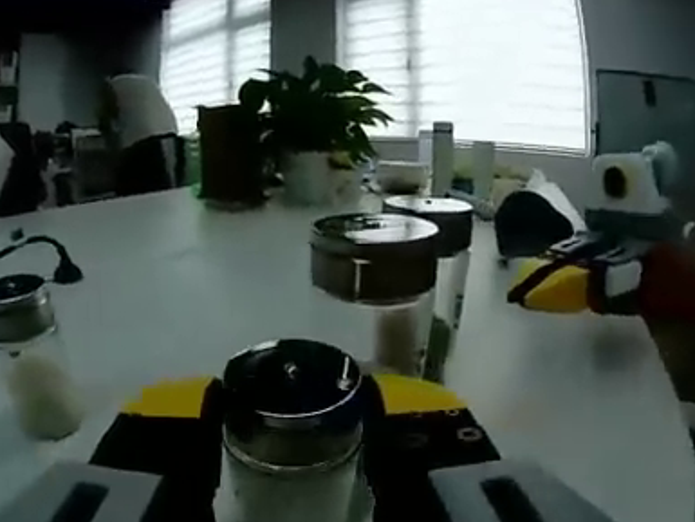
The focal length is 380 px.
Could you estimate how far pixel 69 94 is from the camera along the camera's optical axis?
3.589 m

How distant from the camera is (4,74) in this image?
2.727 meters

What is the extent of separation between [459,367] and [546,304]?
8.7 centimetres

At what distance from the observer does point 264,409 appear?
0.103 metres

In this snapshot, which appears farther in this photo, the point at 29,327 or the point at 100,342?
the point at 100,342

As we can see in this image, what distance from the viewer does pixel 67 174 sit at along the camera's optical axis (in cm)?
216.6

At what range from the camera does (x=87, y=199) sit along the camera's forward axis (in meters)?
2.299

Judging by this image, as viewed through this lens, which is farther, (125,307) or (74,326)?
(125,307)

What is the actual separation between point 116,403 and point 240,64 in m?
3.491

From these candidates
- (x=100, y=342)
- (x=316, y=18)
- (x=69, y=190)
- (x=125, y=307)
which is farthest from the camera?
(x=316, y=18)

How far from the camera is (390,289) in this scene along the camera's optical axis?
14.3 centimetres

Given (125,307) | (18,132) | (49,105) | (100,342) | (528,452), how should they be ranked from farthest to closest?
(49,105) > (18,132) > (125,307) > (100,342) > (528,452)

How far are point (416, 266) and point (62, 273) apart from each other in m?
0.412

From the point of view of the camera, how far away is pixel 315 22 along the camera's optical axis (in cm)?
251.6

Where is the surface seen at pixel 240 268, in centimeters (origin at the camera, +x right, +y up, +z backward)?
(-13.3, -1.0, -46.3)

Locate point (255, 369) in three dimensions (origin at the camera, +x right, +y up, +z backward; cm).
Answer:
(-2.8, -3.5, -11.5)

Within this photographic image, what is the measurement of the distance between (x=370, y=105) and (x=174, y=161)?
1.112 m

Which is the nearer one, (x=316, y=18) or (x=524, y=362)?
(x=524, y=362)

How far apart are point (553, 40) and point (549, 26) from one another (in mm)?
98

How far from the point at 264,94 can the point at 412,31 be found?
1.902 metres

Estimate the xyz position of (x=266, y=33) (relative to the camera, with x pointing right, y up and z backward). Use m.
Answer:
(-0.664, 1.962, -2.801)

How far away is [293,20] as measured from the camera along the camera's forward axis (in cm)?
260.4

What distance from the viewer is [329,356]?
126 millimetres
